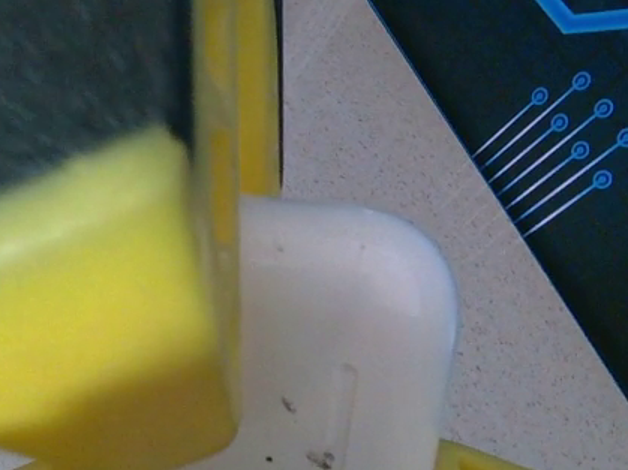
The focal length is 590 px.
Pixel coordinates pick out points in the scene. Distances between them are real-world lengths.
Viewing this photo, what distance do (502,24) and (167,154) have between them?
2.312 feet

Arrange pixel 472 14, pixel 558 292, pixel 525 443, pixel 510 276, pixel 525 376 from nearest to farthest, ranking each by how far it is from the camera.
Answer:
pixel 525 443, pixel 525 376, pixel 510 276, pixel 558 292, pixel 472 14

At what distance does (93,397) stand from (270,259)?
0.025m

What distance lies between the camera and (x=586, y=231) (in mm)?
608

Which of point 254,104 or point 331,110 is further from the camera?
point 331,110

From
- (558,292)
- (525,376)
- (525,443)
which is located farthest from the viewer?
(558,292)

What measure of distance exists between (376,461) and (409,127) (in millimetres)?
594

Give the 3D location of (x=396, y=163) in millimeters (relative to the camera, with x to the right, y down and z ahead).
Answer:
(79, -69, 585)

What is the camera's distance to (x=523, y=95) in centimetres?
65.4

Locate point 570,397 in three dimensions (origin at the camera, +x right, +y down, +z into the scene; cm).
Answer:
(21.5, 13.8, 51.2)

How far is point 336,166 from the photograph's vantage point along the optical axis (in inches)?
20.85

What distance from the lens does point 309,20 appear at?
2.192 ft

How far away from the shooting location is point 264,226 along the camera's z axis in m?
0.069

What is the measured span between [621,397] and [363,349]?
1.866 feet

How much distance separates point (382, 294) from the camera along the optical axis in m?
0.068

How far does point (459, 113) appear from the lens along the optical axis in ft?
2.352

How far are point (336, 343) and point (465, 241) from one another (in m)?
0.517

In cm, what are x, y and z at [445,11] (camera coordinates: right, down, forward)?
(15.6, -26.8, 72.8)

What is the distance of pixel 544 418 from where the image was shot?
0.477 meters

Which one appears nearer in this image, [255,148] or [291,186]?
[255,148]

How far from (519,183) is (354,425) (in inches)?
24.93

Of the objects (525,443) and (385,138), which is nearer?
(525,443)

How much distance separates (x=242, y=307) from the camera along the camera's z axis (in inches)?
2.59
